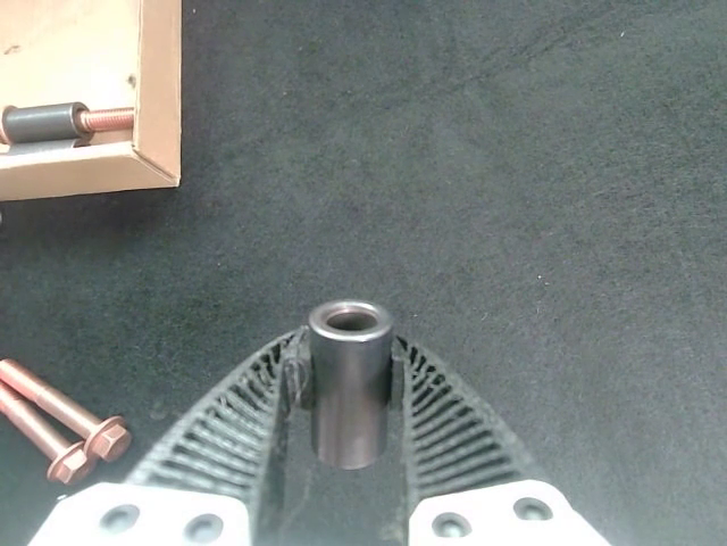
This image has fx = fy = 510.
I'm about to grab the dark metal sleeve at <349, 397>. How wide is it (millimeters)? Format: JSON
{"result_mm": 19}
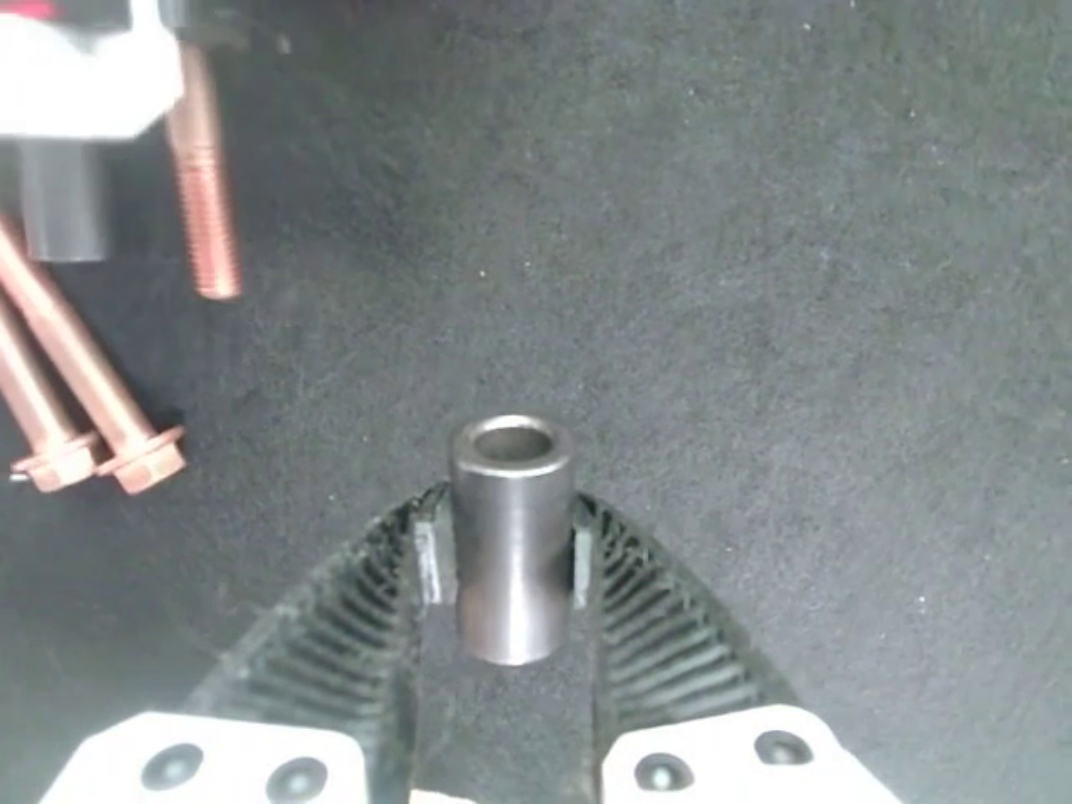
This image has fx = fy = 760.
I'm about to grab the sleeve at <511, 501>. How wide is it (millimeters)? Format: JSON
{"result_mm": 18}
